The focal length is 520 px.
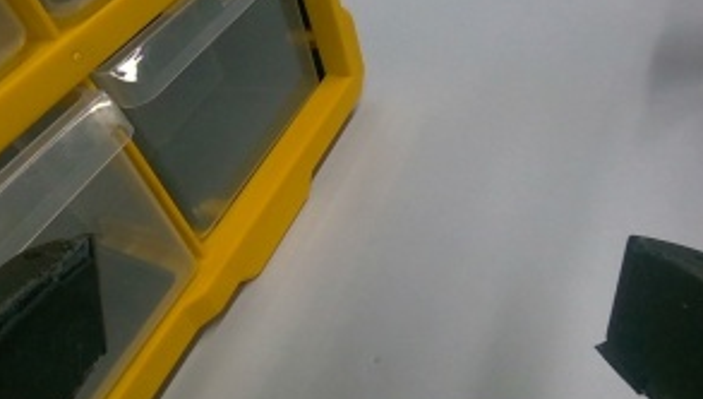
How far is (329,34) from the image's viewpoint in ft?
0.840

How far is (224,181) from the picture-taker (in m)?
0.212

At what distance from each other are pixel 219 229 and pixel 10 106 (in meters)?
0.098

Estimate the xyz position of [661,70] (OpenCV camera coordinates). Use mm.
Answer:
(143, -59, 255)

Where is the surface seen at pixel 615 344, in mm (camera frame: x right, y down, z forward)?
(45, 25, 92)

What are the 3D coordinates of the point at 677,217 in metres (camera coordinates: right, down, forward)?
(0.119, 0.007, 0.199)

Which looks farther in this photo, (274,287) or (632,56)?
(632,56)

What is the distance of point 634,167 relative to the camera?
0.220 metres

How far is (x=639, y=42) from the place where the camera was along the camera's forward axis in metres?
0.273

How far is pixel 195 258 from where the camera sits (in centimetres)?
19.6

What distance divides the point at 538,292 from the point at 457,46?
16.8 cm

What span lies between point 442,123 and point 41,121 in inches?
7.25

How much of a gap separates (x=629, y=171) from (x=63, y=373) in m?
0.216

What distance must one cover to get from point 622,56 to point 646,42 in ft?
0.050

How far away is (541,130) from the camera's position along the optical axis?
246mm

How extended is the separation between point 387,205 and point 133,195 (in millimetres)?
112

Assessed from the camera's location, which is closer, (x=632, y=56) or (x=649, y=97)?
(x=649, y=97)

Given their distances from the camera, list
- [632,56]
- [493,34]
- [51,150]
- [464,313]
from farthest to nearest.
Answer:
[493,34] > [632,56] > [464,313] > [51,150]

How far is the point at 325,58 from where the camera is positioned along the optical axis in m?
0.266

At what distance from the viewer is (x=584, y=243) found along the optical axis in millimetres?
200

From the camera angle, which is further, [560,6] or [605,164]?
[560,6]

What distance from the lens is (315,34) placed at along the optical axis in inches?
10.14

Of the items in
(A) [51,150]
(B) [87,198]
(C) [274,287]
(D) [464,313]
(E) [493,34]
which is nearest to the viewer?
(A) [51,150]
